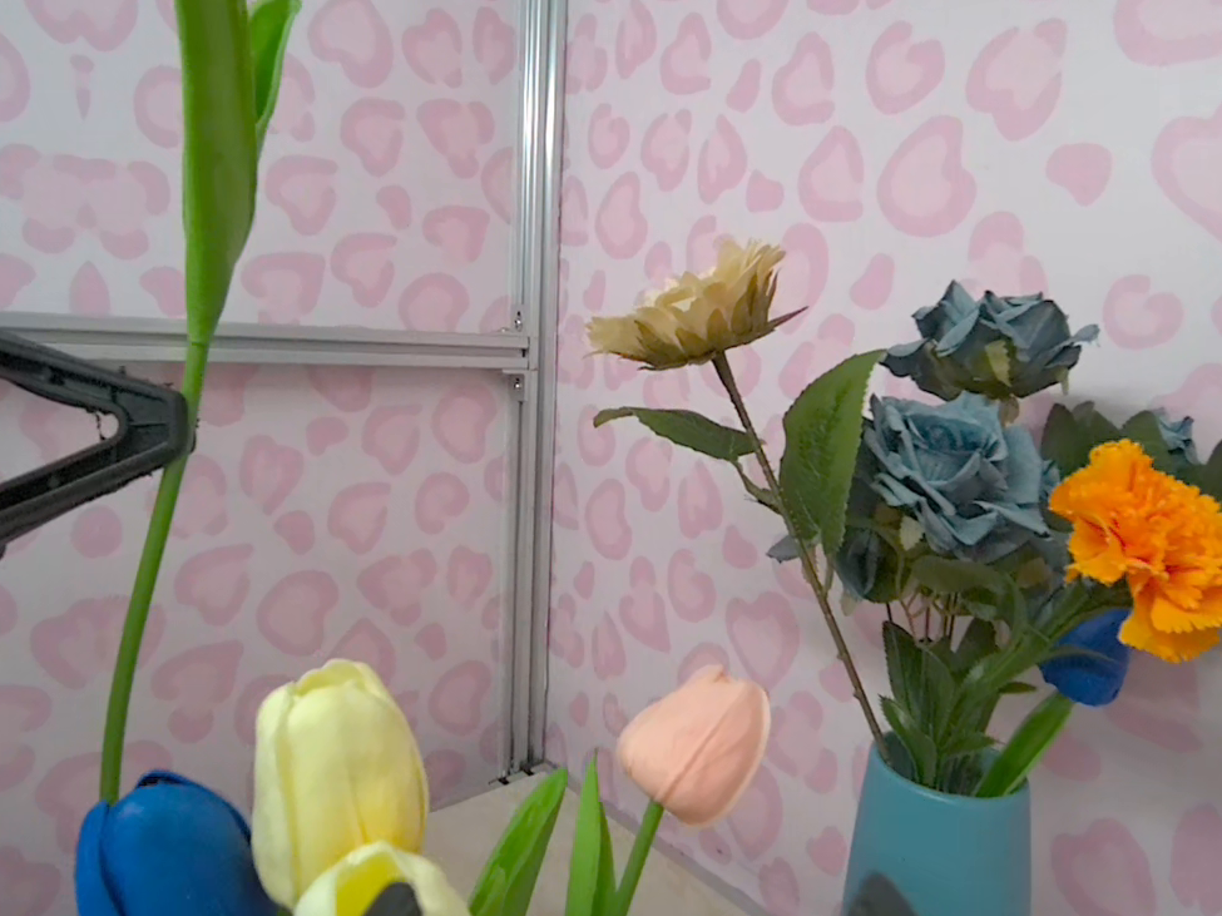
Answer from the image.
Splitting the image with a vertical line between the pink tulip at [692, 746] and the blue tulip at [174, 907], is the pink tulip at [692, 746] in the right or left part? right
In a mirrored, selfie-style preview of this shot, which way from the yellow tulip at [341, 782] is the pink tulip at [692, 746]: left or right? left
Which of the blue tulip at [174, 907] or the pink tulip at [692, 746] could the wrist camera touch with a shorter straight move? the blue tulip
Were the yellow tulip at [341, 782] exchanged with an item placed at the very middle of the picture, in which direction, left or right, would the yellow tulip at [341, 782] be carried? right
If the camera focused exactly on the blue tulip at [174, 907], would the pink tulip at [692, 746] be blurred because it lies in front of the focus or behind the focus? behind the focus
